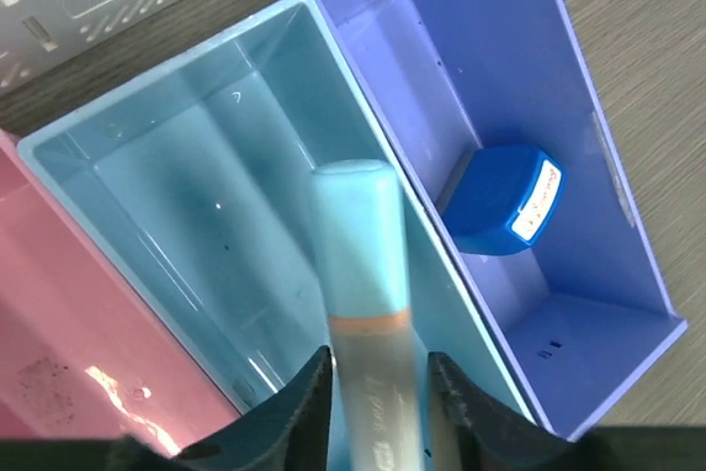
1. From the wrist camera, does the purple-blue bin located at (461, 75) show up left or right of the gripper? Return JSON.
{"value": "right"}
2. In 3D, how far are the fingertips from the highlighter located at (354, 195) (centimetres)? Return JSON.
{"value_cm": 5.5}
3. Looking at this photo, what's the depth of the purple-blue bin located at (461, 75) (centimetres)? Return JSON.
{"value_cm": 20.4}
